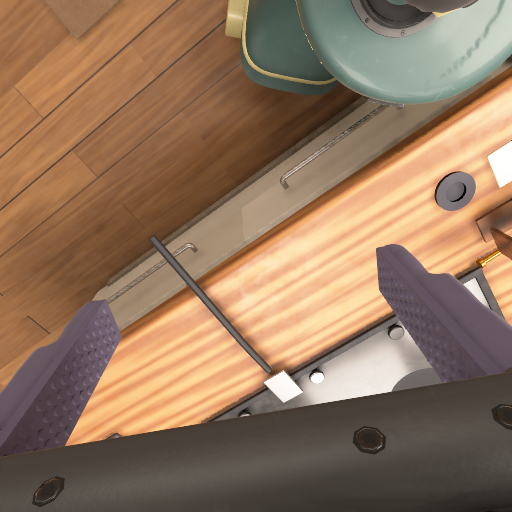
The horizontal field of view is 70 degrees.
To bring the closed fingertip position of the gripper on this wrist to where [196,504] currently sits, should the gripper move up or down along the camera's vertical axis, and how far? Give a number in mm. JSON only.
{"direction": "down", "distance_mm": 19}

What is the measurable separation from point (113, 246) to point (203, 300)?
1054 millimetres

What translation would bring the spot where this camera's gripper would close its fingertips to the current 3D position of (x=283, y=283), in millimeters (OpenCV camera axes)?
(63, 42, 619)

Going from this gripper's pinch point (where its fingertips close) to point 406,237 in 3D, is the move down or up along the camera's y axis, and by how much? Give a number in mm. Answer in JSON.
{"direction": "up", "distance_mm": 53}

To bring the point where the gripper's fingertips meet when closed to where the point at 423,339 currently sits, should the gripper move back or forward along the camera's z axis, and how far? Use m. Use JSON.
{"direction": "back", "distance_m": 0.041}

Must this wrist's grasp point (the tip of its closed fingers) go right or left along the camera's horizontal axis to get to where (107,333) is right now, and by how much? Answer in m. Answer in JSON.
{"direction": "left", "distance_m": 0.054}

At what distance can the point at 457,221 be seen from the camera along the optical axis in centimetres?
73.5

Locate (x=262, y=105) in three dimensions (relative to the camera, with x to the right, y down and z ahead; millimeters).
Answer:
(26, -592, 1435)

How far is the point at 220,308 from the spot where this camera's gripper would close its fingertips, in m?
0.646

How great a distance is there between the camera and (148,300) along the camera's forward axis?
106.8 cm

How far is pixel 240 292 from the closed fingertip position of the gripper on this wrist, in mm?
625

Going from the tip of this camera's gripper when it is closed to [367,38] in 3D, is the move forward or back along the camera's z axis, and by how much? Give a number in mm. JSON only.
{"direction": "forward", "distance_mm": 321}

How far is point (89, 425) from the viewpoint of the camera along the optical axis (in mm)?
910

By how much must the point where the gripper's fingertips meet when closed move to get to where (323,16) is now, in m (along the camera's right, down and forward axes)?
(0.091, -0.319, 0.310)

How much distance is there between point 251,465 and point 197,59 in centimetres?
152.0

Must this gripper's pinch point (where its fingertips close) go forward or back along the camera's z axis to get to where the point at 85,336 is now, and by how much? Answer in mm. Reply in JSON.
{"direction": "back", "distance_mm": 21}

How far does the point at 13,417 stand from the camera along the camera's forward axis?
0.311 feet

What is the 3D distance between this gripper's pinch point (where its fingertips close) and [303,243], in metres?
0.592

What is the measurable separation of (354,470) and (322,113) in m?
1.555

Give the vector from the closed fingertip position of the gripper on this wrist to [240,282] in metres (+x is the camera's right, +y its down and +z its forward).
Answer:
(-0.027, 0.039, 0.611)
